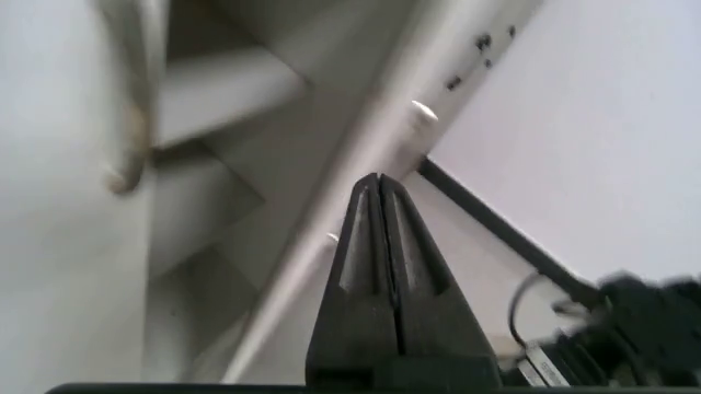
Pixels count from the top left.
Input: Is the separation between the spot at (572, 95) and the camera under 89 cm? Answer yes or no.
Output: no
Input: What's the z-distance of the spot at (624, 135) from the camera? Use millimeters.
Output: 1131 mm
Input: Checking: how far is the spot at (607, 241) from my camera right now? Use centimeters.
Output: 124.8 cm
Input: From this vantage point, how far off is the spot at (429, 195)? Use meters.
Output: 1.454 m
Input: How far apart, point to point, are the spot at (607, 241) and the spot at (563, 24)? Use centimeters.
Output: 75.6 cm
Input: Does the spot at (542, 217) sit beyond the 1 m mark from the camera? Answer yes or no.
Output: yes
